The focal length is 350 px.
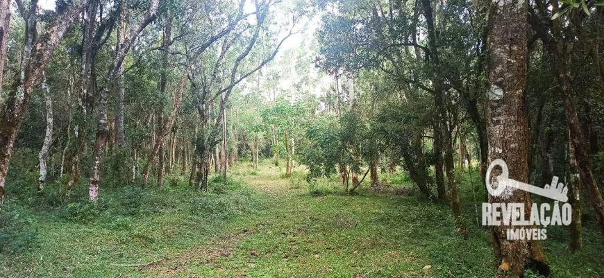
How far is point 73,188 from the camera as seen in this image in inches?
461

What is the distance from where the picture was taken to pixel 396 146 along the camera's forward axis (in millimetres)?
14461

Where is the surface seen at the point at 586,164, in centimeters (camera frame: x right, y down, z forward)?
(407, 37, 508)

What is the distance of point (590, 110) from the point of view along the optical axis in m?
6.39

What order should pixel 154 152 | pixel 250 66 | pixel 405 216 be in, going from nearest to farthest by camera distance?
pixel 405 216 → pixel 154 152 → pixel 250 66

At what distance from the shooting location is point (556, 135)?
10070 millimetres

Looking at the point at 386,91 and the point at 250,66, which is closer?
the point at 386,91

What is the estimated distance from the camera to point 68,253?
21.2ft

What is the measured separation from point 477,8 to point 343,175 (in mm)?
11927

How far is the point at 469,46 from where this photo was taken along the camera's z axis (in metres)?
8.30

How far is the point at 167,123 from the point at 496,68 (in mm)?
12377

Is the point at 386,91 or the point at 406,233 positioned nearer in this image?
the point at 406,233

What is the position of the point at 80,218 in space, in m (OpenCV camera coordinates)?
(-5.54, 2.00, 8.86)

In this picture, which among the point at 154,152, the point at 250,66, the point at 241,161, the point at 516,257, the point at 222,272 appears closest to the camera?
the point at 516,257

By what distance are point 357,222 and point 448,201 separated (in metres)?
4.64

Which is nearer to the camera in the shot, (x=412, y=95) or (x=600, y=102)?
(x=600, y=102)

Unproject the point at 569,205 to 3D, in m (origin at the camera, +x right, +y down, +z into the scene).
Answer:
(6.03, 1.50, 7.99)

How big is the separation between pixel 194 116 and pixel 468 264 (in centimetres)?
1939

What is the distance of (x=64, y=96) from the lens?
18.4 metres

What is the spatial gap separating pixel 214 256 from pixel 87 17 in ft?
29.2

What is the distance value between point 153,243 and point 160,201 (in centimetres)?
472

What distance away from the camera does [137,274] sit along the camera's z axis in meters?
5.97

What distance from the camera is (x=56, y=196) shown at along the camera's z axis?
421 inches
